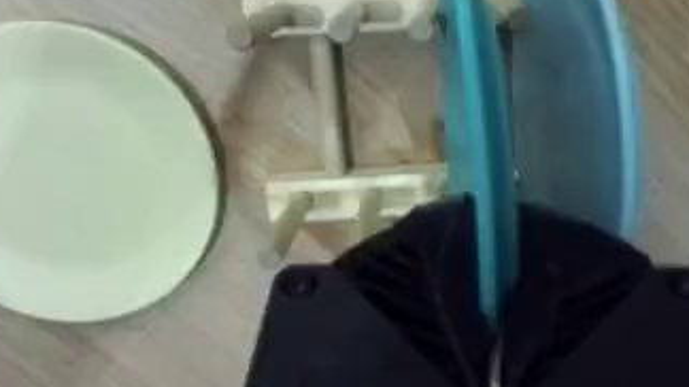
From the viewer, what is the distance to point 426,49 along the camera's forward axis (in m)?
0.283

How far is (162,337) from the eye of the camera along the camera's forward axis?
13.14 inches

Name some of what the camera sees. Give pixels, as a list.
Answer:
- paler blue plate (583, 77)
- teal plate (462, 120)

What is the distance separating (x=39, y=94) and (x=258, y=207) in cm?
8.7

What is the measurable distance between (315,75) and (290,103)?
0.061ft

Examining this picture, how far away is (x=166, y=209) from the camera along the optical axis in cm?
31.2

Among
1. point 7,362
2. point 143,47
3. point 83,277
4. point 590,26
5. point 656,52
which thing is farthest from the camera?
point 7,362

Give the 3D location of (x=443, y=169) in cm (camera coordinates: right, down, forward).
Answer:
(3.7, -0.9, 28.8)

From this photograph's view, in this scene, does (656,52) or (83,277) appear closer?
(656,52)

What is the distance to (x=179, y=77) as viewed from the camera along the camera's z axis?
0.301m

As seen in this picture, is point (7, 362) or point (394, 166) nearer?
point (394, 166)

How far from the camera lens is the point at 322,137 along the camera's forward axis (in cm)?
29.6

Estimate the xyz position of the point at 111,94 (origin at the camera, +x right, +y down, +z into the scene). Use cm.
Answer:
(-8.3, -3.6, 30.2)

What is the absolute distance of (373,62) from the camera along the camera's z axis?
28.8cm

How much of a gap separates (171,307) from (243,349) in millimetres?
33

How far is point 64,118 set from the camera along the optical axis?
308 mm

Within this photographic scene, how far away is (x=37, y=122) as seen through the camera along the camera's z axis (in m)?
0.310

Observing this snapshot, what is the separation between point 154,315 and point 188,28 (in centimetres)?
11.6
